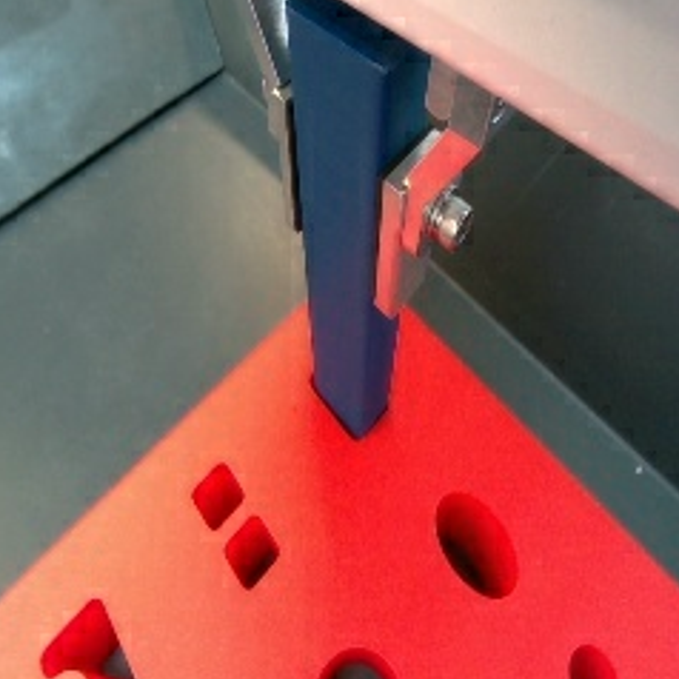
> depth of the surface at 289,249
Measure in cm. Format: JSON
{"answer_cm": 31.9}
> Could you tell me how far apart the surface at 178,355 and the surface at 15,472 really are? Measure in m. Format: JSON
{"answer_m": 0.103}
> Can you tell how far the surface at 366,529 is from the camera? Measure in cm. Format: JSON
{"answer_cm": 18.8}
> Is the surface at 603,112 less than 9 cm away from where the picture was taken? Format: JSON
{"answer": true}
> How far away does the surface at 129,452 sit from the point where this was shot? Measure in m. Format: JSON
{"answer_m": 0.255}
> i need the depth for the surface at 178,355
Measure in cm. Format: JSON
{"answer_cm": 28.2}
